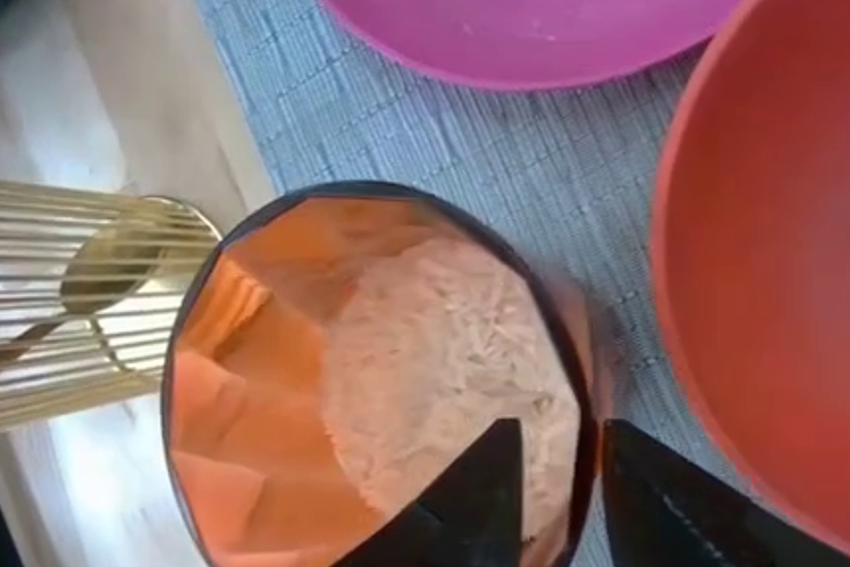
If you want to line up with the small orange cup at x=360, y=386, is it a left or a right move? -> left
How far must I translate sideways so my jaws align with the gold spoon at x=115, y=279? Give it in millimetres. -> left by 140
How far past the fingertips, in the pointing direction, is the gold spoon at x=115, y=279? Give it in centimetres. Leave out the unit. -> 11
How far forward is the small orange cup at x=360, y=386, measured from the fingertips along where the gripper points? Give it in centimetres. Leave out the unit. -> 3
